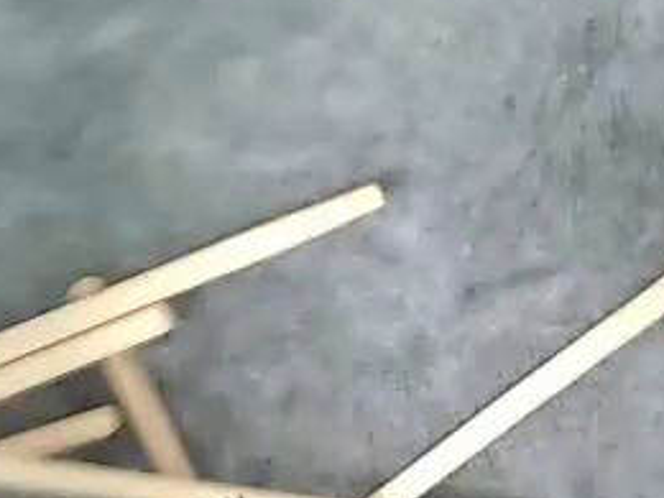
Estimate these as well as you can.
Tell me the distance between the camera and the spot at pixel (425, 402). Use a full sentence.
The depth of the spot at pixel (425, 402) is 0.228 meters.
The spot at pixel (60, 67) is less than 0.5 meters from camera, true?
Yep.
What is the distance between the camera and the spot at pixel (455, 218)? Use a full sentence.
In this image, the depth of the spot at pixel (455, 218) is roughly 0.223 meters.
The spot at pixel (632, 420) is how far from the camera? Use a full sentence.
Measured from the camera, the spot at pixel (632, 420) is 0.225 meters away.
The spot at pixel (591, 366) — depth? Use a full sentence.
In camera coordinates, the spot at pixel (591, 366) has a depth of 0.224 meters.
